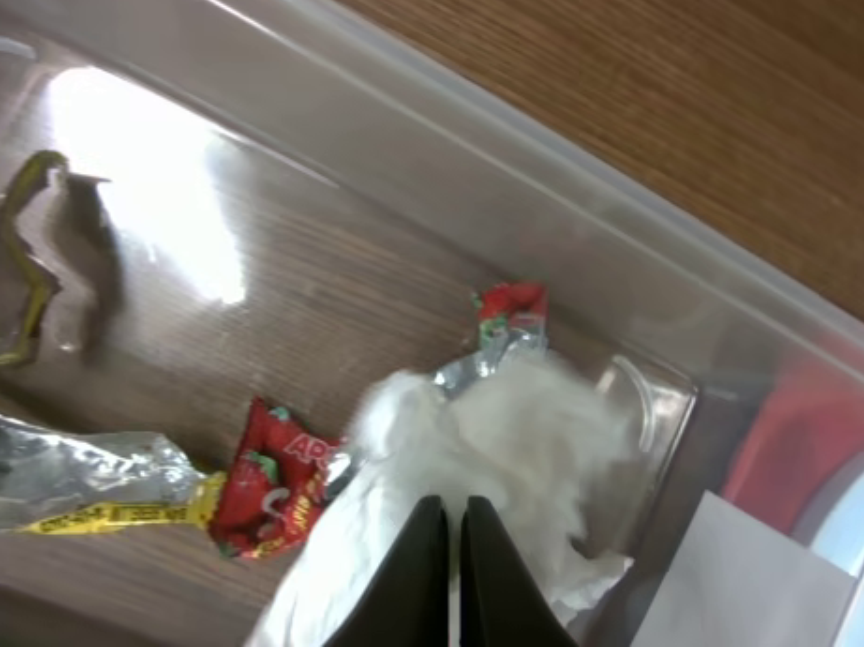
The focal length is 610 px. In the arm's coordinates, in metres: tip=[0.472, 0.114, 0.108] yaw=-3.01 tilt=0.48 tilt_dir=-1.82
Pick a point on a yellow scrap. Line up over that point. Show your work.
Yellow scrap: pixel (87, 518)
Going straight down, the gripper lands at: (392, 404)
Gap right in the image ≈ -0.082 m
Gap up in the image ≈ -0.021 m
Image right, in the arm's axes = (cos(yaw), sin(yaw)) = (cos(-3.01), sin(-3.01)) = (-0.991, -0.131)
Image up, in the arm's axes = (-sin(yaw), cos(yaw)) = (0.131, -0.991)
Move = gap right * image right + gap up * image up = -0.082 * (-0.991, -0.131) + (-0.021) * (0.131, -0.991) = (0.079, 0.032) m
New position = tip + move = (0.472, 0.114) + (0.079, 0.032) = (0.551, 0.146) m
Length of the move = sqrt(0.079^2 + 0.032^2) = 0.085 m
Lined up already (within 0.02 m)? 0.085 >= 0.02, so no
